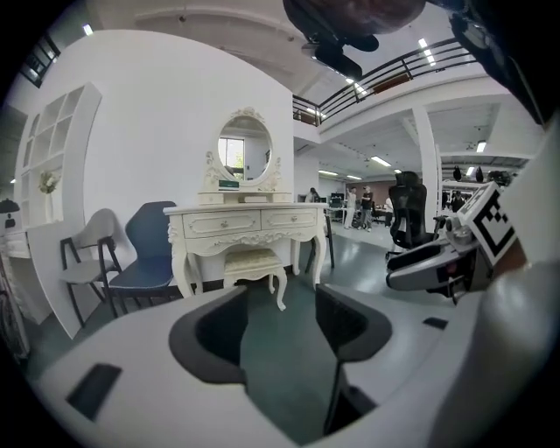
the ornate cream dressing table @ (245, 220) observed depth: 63.6 centimeters
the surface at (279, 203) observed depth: 68.8 centimeters
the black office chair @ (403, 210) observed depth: 107.6 centimeters
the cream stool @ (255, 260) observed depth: 71.1 centimeters
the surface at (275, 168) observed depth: 102.5 centimeters
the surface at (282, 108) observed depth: 97.0 centimeters
